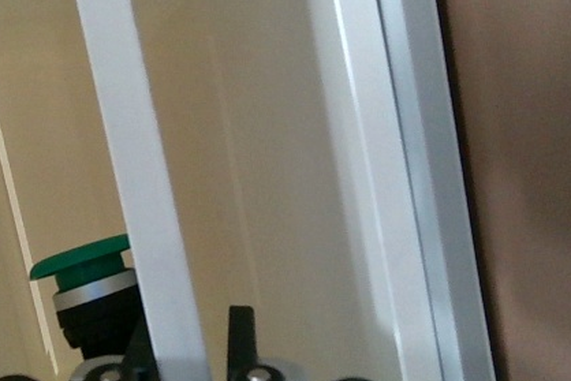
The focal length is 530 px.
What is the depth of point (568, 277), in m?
0.124
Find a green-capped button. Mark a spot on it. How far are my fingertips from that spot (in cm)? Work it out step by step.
Where the fingertips would meet: pixel (199, 356), depth ≈ 16.4 cm
Green-capped button: pixel (84, 265), depth ≈ 18.5 cm
Forward = object depth - fingertip depth = 18.5 - 16.4 = 2.1 cm
Right of the fingertips ≈ -4.2 cm
Down from the fingertips ≈ -2.4 cm
Distance = √(forward² + right² + down²) = √(2.1² + (-4.2)² + (-2.4)²) = 5.3 cm
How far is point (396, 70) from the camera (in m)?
0.146
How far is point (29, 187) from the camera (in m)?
0.397
